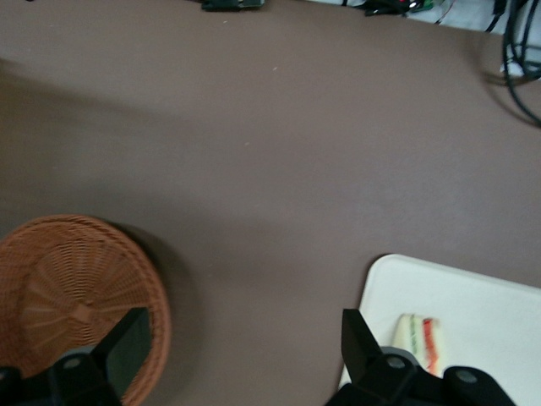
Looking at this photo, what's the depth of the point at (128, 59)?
48.7 centimeters

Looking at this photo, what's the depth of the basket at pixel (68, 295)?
48.4 centimeters

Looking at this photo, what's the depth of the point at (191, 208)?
47.7 centimeters

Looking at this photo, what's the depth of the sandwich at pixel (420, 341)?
43.1 centimeters

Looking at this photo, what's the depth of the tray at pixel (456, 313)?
43.9 centimeters

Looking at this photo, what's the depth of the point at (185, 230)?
47.8 centimeters

